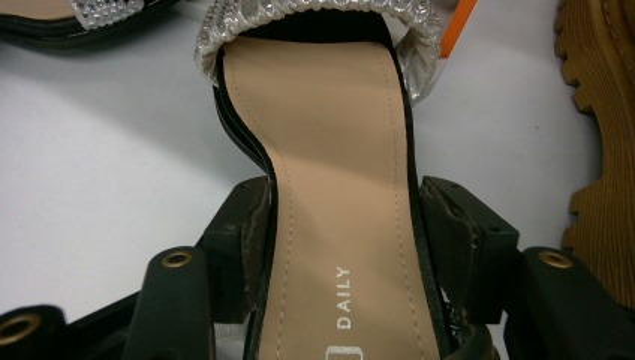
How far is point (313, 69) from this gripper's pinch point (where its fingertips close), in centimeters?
5.3

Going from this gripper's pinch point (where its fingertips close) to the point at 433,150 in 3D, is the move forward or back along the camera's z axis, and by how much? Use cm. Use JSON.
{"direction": "forward", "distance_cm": 4.4}

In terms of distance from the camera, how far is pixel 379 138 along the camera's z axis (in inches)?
4.17

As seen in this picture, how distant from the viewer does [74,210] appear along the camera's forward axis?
0.143 metres

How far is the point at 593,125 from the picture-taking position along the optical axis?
0.535 ft

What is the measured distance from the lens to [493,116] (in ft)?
0.539

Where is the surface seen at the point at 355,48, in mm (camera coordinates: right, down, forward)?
(16, -55, 137)

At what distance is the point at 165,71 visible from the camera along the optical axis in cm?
17.3

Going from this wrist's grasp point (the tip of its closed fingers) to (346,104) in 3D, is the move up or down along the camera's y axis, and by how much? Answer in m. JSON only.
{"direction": "up", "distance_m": 0.033}

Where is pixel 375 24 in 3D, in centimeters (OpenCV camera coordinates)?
(2.6, -6.8, 14.3)

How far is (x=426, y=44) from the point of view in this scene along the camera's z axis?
114mm

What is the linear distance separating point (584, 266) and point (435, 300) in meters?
0.031

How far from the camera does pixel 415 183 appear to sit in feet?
0.320

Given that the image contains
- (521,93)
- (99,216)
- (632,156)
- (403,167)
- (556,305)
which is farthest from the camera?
(521,93)

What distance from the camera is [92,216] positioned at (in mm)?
142

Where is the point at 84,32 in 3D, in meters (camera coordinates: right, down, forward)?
(-0.113, -0.072, 0.158)

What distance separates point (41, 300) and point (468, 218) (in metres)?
0.160

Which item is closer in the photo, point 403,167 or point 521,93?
point 403,167

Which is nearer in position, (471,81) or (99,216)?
(99,216)

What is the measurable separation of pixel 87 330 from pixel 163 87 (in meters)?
0.137

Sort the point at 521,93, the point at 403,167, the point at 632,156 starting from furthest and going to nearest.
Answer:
the point at 521,93 > the point at 632,156 > the point at 403,167

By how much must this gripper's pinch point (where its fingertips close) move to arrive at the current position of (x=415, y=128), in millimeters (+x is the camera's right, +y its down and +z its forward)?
(40, -32, 49)

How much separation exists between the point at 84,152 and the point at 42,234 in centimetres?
4.0

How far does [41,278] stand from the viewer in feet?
0.434

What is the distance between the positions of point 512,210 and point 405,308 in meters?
0.097

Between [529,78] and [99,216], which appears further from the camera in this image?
[529,78]

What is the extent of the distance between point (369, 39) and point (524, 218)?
10.5 centimetres
